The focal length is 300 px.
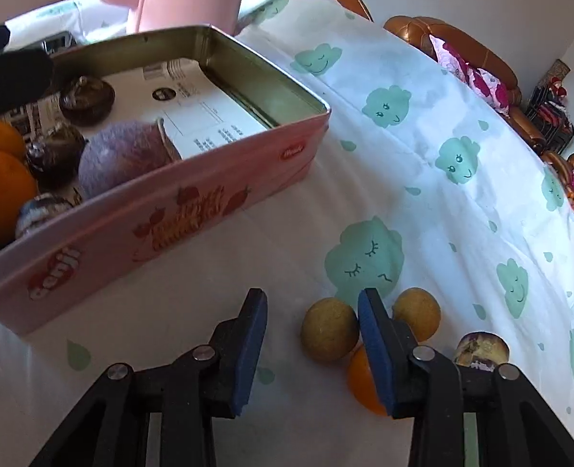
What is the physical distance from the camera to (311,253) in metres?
0.15

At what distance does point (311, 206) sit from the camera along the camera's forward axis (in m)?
0.17

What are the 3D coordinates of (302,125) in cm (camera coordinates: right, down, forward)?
(0.7, -5.2, 13.6)

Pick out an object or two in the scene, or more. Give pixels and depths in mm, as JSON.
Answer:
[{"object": "tin", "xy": [173, 222], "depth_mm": 118}, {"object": "small orange", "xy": [364, 380], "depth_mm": 104}, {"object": "cloth", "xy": [426, 130], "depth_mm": 261}]

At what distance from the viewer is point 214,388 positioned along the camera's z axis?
0.07 metres

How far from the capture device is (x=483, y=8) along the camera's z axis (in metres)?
1.78

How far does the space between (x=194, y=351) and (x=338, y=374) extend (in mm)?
69

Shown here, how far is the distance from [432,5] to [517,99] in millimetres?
1583

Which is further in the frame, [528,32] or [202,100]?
[528,32]

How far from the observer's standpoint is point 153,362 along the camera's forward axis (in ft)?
0.33

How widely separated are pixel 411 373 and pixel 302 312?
6.8 centimetres

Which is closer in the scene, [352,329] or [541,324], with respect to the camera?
[352,329]

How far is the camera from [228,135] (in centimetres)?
18.3

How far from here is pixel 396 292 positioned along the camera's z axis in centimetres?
15.1

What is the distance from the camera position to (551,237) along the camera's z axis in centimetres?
21.5

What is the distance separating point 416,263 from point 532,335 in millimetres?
131

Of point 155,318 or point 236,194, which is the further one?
point 236,194

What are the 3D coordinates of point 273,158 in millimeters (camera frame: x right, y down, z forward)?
(-7, -36, 137)
